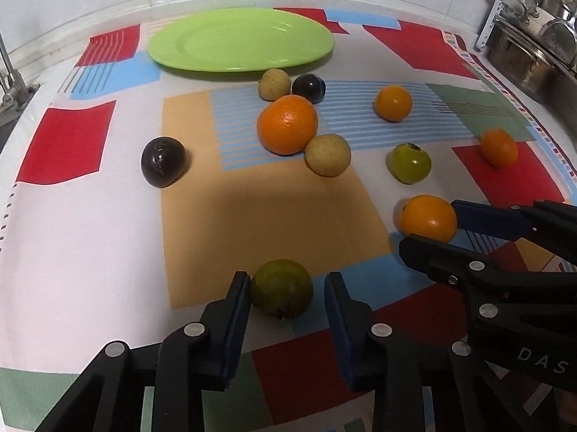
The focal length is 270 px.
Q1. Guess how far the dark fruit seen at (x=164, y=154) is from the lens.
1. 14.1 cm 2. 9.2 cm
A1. 1. 14.1 cm

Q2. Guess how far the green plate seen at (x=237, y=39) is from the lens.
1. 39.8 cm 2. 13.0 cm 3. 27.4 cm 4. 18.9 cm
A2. 3. 27.4 cm

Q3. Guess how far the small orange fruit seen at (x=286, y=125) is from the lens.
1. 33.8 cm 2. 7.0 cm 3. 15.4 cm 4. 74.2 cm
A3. 3. 15.4 cm

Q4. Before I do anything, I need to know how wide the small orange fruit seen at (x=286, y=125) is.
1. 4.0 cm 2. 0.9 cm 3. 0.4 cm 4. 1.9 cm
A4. 1. 4.0 cm

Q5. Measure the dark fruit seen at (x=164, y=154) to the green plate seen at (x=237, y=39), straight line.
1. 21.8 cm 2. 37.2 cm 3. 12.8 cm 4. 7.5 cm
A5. 1. 21.8 cm

